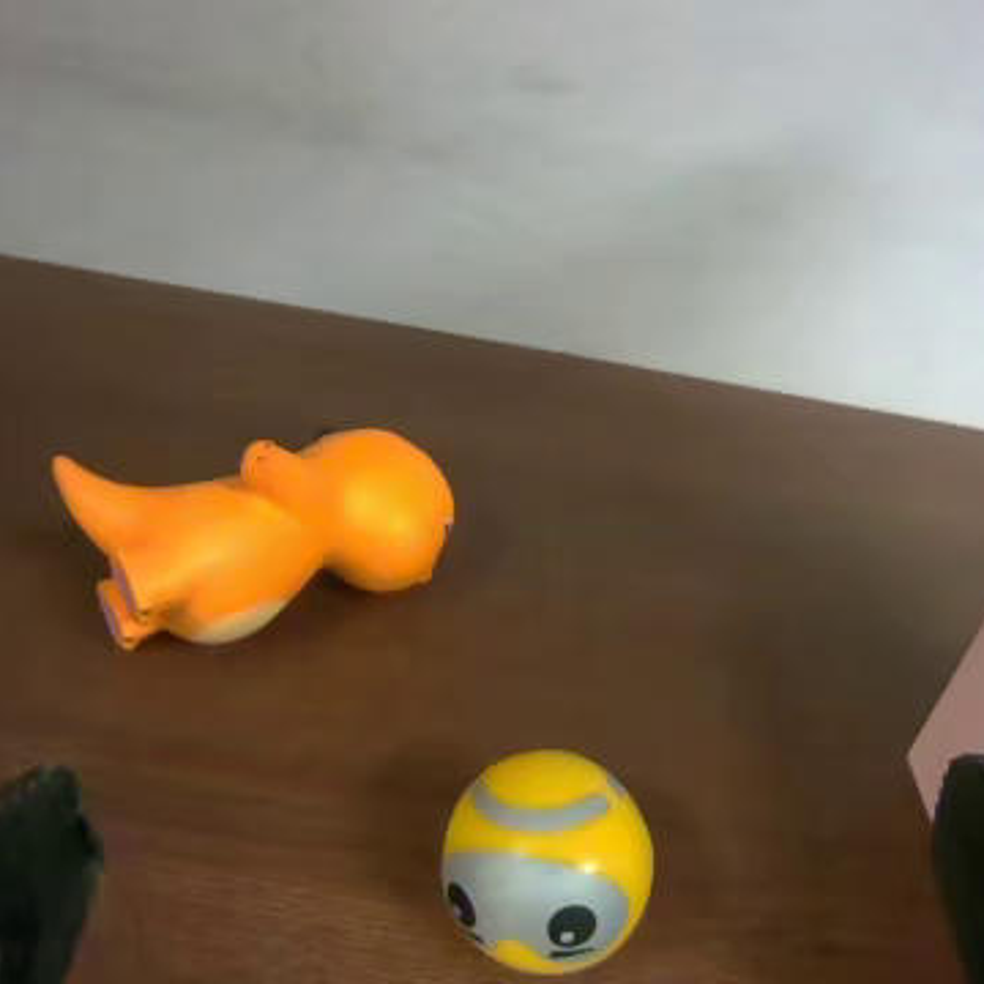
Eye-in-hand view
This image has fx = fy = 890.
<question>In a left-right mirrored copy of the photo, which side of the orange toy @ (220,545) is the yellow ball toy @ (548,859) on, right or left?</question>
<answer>left</answer>
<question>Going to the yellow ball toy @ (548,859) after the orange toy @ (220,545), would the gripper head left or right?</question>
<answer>right</answer>
